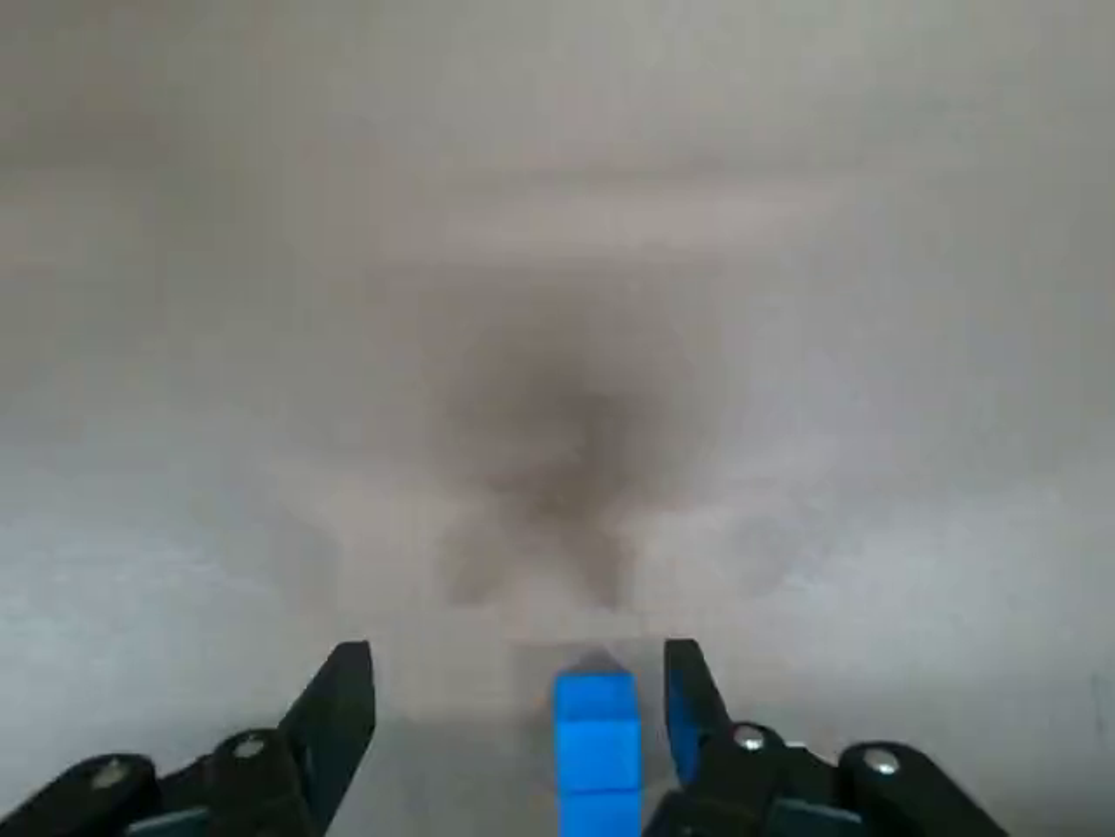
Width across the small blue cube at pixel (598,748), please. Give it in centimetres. 2.0
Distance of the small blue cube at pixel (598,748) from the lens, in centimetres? 15.8
